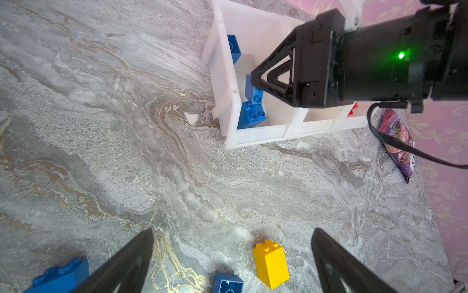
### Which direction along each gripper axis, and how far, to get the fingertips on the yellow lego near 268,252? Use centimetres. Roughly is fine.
5 cm to the right; 13 cm down; 7 cm forward

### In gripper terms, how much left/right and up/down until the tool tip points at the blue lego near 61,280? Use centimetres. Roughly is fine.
14 cm to the left; 7 cm down

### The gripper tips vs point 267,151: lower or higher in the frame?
lower

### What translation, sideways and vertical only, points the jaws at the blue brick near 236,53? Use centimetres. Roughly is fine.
1 cm to the right; 9 cm up

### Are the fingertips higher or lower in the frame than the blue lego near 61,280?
higher

